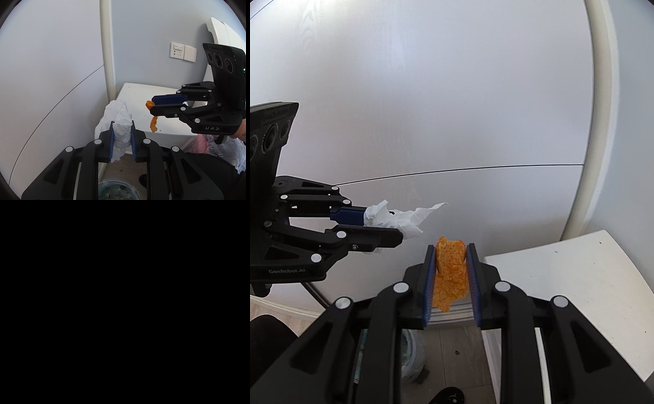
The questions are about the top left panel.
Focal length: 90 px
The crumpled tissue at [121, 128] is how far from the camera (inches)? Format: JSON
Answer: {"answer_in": 4}
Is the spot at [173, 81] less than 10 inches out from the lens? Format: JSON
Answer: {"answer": false}
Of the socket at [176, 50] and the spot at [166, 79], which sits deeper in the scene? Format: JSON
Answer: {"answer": "spot at [166, 79]"}
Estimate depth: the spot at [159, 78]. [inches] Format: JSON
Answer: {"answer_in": 20}
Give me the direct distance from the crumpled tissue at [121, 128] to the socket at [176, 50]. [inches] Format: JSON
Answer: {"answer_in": 19}
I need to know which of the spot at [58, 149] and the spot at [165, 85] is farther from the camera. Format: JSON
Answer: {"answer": "spot at [165, 85]"}
